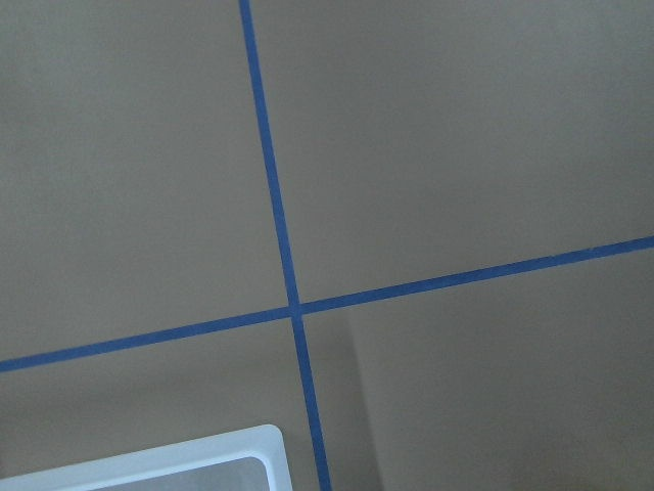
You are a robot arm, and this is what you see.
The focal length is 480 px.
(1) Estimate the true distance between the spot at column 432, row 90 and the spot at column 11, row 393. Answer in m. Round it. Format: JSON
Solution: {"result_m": 0.47}
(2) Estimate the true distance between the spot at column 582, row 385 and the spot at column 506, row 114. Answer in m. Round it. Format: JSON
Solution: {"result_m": 0.25}
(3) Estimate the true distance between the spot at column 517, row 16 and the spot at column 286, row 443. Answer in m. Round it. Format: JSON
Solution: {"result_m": 0.44}
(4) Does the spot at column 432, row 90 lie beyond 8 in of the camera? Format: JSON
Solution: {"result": true}
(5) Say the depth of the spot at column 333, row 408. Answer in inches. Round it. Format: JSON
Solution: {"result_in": 16}
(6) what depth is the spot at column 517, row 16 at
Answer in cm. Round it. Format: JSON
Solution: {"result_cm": 44}
